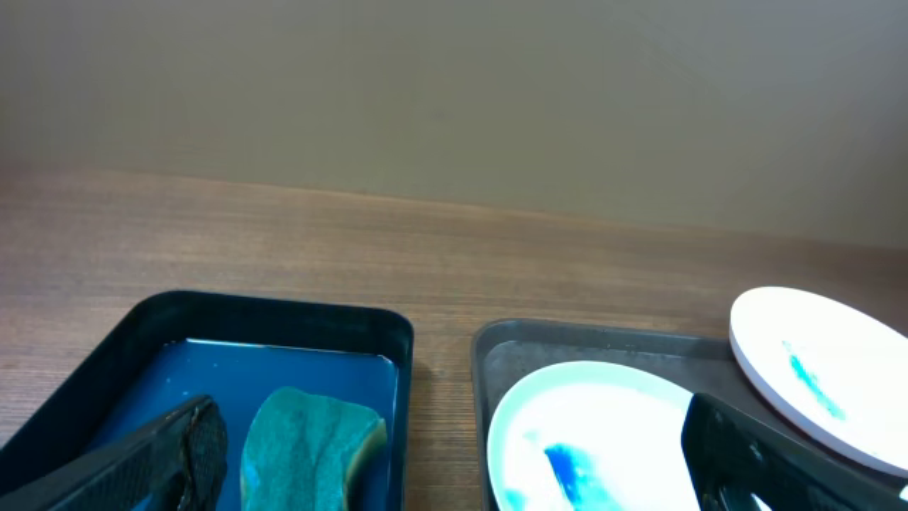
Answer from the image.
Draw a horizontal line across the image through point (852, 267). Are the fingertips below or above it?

below

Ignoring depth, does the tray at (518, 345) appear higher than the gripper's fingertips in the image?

yes

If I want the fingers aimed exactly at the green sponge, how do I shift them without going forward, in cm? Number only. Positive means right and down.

[-7.4, 12.5]

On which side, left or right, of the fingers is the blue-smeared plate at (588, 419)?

right

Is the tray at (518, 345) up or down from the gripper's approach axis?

down

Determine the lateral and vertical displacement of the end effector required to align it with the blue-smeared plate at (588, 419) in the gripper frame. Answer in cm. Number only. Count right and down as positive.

[9.3, 17.0]

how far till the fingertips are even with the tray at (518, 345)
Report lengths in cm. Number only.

24.3

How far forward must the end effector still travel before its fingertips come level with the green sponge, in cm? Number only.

10.9

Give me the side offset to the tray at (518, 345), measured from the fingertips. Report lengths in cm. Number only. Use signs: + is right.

5.3

